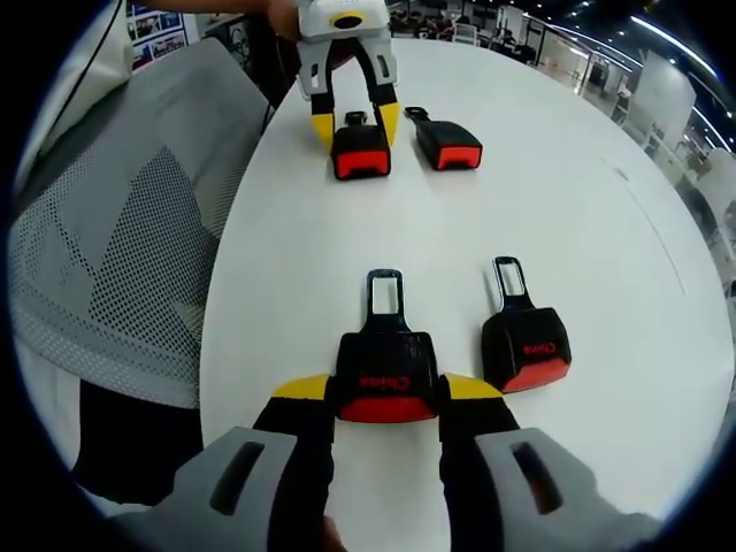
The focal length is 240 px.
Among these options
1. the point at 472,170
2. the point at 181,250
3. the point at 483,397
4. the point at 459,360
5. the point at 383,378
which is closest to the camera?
the point at 483,397

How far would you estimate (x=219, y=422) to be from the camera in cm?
11.3

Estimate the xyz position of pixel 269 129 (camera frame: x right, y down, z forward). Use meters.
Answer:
(-0.160, -0.224, 0.299)

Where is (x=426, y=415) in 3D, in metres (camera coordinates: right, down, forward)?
(0.024, 0.067, 0.102)

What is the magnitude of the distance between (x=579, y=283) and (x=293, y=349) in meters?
0.237

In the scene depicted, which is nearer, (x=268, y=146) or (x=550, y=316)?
(x=550, y=316)

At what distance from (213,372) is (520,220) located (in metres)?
0.282

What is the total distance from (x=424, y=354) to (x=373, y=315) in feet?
0.135

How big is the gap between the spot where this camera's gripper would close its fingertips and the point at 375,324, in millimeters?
37

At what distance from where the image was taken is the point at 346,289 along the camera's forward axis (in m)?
0.163

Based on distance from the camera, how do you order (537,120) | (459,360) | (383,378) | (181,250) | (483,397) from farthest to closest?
(537,120)
(181,250)
(459,360)
(383,378)
(483,397)

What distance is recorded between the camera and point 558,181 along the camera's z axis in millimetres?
240

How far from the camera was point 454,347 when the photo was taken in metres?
0.141

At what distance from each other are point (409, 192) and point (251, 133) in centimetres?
25.9

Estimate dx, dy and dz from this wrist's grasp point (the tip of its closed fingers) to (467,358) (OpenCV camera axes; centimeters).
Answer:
(5.3, -1.1, 1.2)

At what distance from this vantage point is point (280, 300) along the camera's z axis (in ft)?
0.520

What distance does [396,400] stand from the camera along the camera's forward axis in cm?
10.3

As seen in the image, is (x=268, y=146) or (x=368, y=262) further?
(x=268, y=146)

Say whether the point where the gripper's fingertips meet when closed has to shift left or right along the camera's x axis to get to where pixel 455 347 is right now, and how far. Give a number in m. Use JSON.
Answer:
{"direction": "right", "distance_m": 0.046}

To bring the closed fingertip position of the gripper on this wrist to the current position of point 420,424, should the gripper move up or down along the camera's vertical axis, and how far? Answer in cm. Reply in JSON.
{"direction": "down", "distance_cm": 2.2}

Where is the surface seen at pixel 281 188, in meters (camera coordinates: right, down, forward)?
(-0.093, -0.088, 0.220)

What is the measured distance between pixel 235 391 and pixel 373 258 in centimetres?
13.3

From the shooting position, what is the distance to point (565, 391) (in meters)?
0.119

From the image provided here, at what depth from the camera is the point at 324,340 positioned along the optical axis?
14.4cm

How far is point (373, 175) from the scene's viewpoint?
21.1 centimetres

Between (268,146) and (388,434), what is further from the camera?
(268,146)

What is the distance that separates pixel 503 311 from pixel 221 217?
10.87 inches
